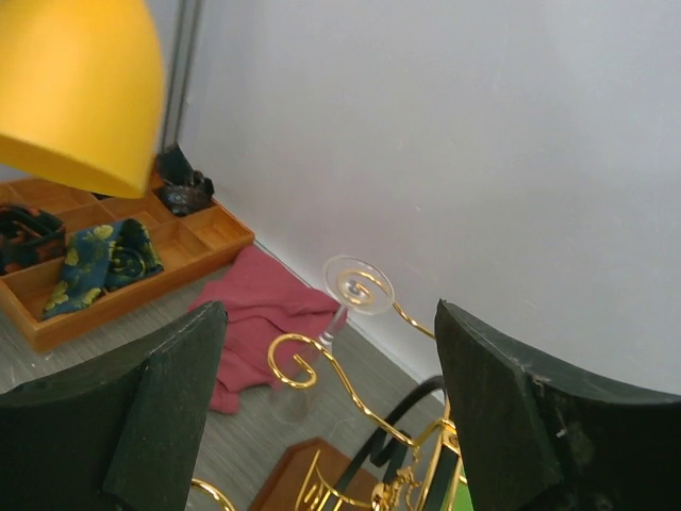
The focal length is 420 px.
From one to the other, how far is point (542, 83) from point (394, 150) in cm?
19.7

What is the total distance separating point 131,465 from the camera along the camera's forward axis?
3.25 inches

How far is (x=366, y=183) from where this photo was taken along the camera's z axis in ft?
2.051

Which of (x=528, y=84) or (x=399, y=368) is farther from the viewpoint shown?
(x=399, y=368)

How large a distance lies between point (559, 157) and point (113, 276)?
1.846ft

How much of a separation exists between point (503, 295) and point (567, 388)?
21.03 inches

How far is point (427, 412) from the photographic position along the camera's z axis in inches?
24.76

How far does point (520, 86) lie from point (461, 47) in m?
0.085

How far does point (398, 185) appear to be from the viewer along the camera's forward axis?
0.599m

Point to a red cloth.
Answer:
(267, 309)

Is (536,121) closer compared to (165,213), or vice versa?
(536,121)

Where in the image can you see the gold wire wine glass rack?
(354, 393)

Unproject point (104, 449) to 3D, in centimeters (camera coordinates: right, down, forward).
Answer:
(-4.1, 3.3, 7.3)

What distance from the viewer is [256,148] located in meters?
0.717

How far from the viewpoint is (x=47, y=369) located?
1.545 feet

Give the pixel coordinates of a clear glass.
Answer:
[356, 285]

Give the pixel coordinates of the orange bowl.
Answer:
(75,86)

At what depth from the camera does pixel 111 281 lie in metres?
0.530

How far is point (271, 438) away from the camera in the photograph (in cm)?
51.2

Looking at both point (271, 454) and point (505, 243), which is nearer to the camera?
point (271, 454)

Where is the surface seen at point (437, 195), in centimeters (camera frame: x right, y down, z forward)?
(14.1, -8.9, 57.2)
